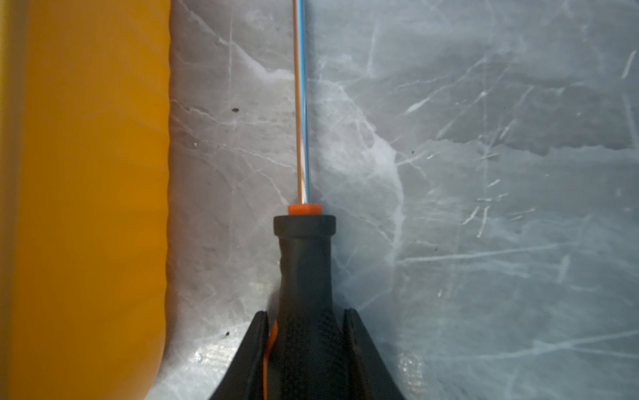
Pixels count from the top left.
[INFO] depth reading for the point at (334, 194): 10.2 centimetres
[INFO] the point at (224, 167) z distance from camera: 10.7 centimetres
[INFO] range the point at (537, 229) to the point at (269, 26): 14.7 centimetres
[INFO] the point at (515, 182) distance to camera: 9.5 centimetres
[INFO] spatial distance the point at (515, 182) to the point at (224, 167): 12.9 centimetres
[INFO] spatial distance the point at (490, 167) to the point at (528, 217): 2.4 centimetres
